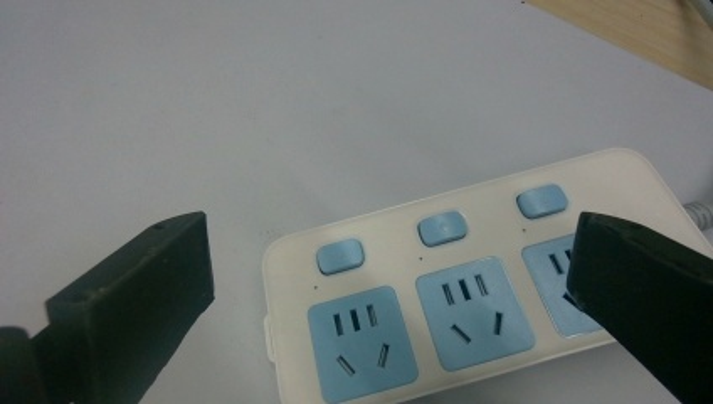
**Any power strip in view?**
yes

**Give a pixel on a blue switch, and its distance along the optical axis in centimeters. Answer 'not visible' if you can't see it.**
(x=441, y=228), 14.4 centimeters

